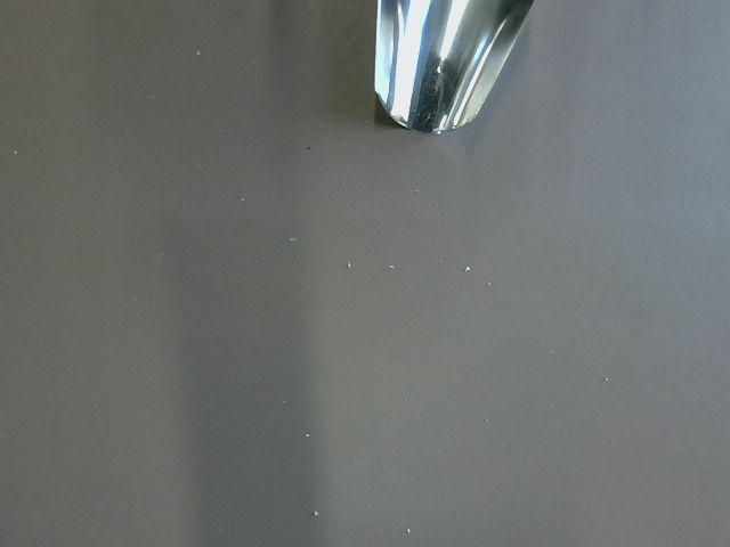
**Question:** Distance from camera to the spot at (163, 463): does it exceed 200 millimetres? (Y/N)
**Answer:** Y.

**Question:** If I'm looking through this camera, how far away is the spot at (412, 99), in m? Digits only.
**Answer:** 0.341

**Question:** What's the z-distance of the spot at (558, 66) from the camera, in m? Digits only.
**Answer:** 0.352

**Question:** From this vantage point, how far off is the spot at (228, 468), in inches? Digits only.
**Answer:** 14.6

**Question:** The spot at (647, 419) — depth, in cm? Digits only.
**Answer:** 36.4

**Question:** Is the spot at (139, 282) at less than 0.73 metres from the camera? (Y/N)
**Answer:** Y.

